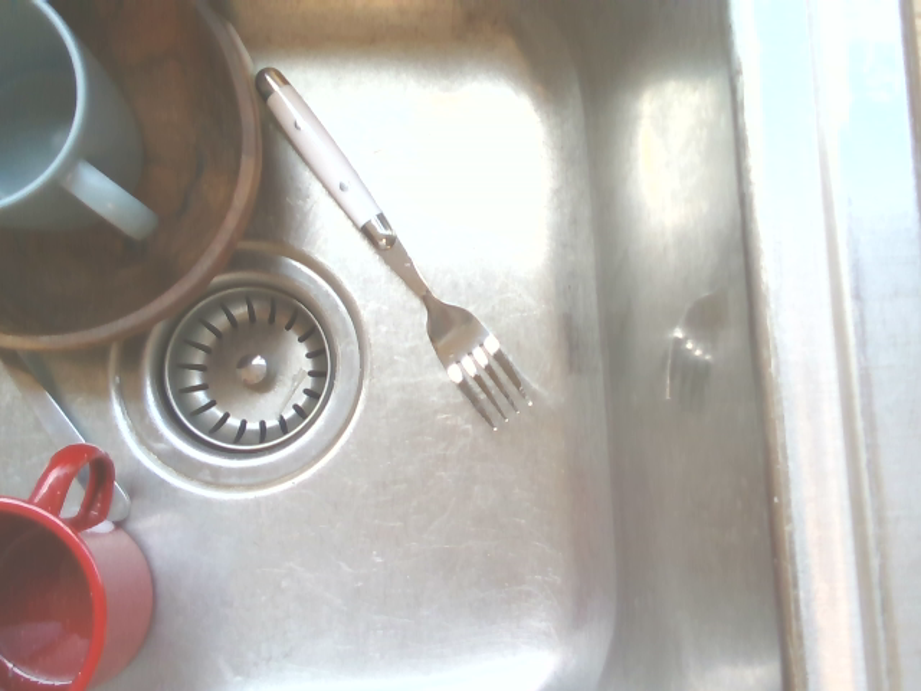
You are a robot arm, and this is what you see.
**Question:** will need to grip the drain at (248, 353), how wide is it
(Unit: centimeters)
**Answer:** Maybe 7.7 cm.

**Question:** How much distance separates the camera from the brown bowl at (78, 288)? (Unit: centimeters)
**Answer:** 40.6 cm or so.

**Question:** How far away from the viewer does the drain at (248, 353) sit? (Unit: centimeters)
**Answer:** It's roughly 41.3 cm from the lens.

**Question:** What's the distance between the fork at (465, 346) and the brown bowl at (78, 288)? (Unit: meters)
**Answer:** Looks like 0.180 m.

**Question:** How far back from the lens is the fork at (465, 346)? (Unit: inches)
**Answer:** About 16.1 in.

